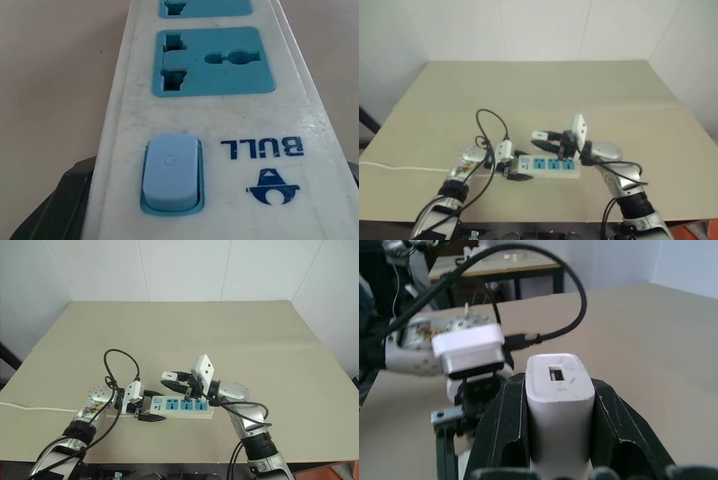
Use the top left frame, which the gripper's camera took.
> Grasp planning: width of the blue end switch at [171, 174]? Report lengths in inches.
Approx. 0.5 in.
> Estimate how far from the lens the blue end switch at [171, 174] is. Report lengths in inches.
Approx. 2.6 in.
